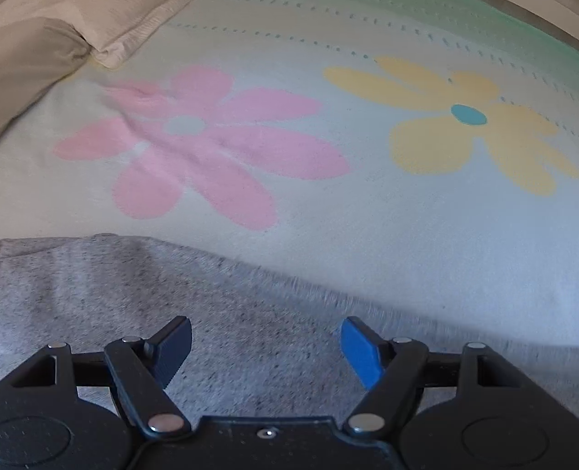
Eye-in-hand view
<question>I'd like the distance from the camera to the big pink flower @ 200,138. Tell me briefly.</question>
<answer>Estimated at 12.1 in.</answer>
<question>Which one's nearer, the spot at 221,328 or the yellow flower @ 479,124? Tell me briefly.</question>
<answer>The closer one is the spot at 221,328.</answer>
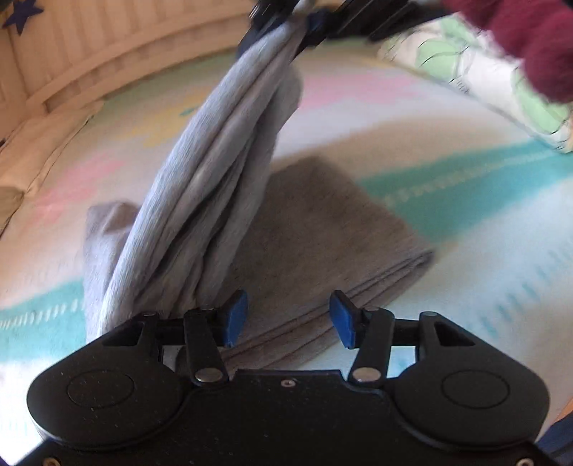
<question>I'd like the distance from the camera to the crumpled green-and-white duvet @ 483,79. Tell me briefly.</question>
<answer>Estimated at 13.6 in.</answer>
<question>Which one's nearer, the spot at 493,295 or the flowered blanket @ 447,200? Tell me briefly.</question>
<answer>The closer one is the spot at 493,295.</answer>
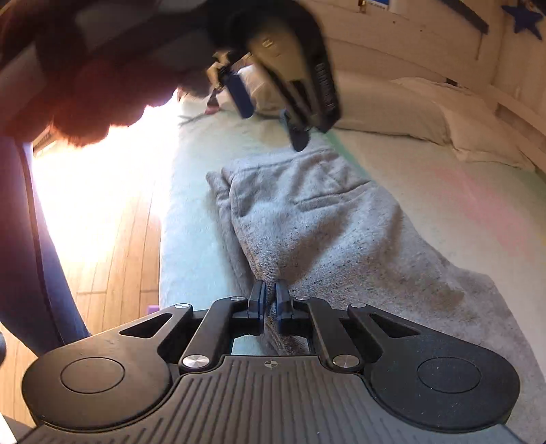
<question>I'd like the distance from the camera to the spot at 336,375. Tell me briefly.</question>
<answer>Estimated at 2.1 in.</answer>
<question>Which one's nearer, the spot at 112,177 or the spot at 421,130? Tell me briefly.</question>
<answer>The closer one is the spot at 421,130.</answer>
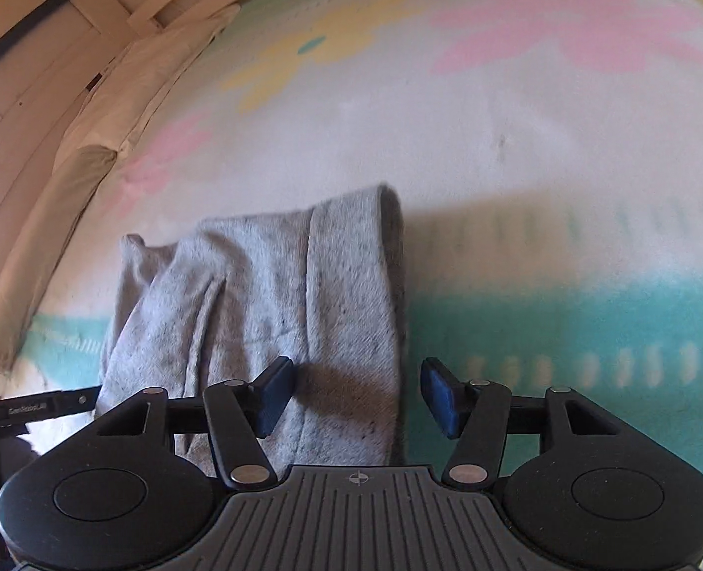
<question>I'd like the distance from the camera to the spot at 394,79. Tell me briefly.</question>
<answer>Estimated at 13.8 in.</answer>
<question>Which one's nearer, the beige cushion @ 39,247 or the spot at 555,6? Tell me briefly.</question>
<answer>The closer one is the spot at 555,6.</answer>
